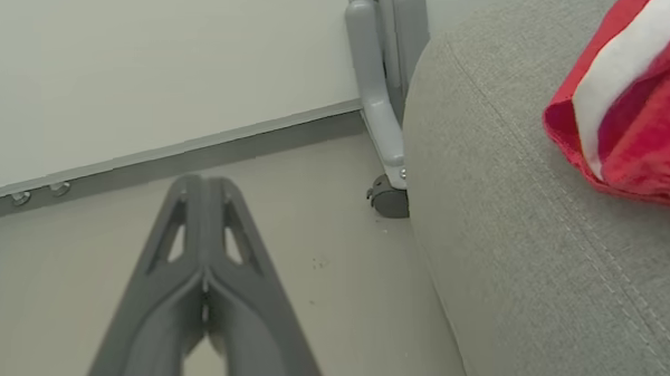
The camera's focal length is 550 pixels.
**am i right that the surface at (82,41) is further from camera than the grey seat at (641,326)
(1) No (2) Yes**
2

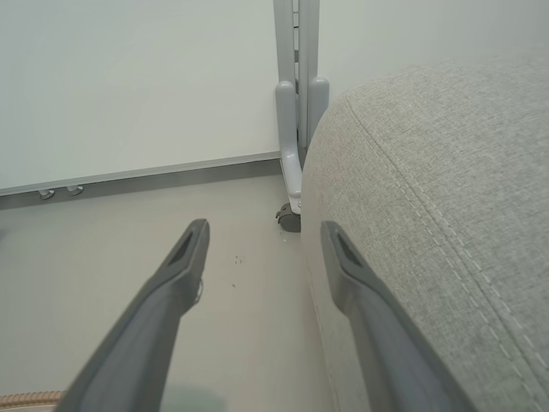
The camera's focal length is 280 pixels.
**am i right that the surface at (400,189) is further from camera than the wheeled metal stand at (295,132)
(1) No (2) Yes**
1

